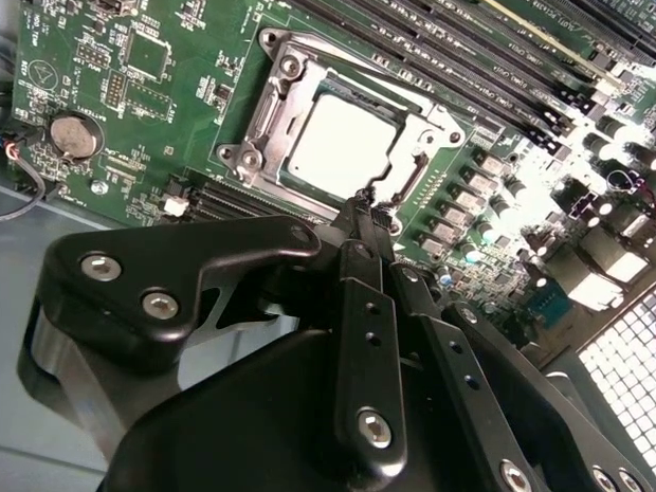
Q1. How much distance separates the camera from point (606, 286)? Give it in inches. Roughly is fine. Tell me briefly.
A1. Approximately 8 inches.

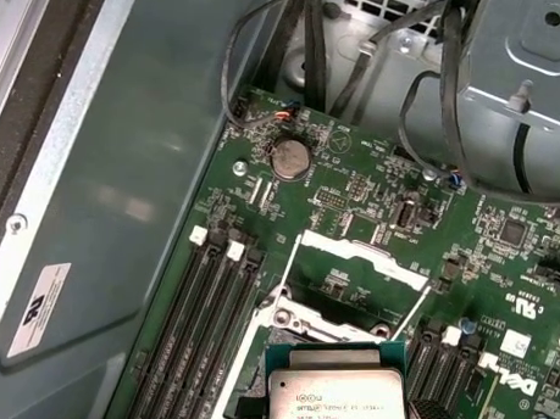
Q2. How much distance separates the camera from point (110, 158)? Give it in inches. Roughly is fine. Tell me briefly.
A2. Approximately 6 inches.

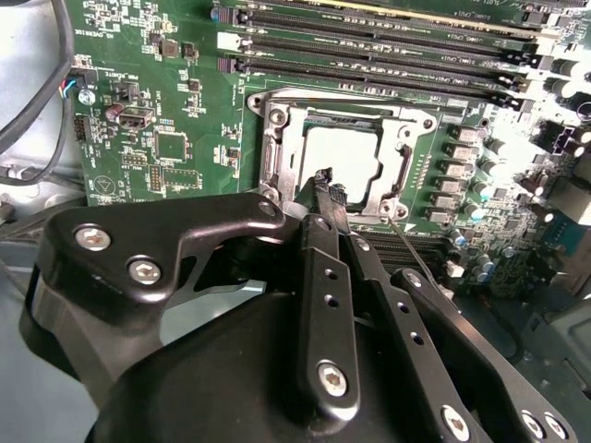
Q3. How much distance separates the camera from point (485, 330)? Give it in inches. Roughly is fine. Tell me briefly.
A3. Approximately 9 inches.

